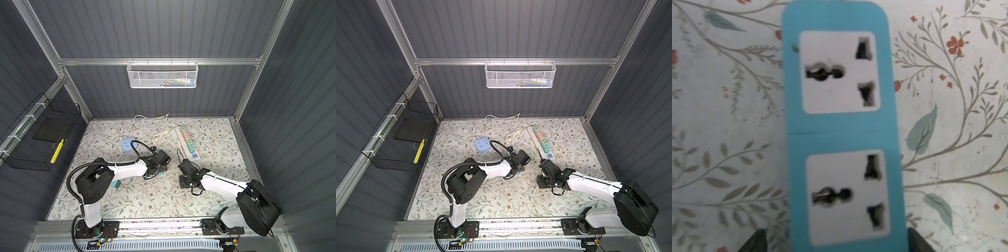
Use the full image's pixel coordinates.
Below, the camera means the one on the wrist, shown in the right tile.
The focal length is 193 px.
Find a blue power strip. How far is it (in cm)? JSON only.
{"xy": [845, 136], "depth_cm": 7.8}
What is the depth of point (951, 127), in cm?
12.3
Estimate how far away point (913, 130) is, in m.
0.12
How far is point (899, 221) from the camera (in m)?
0.08
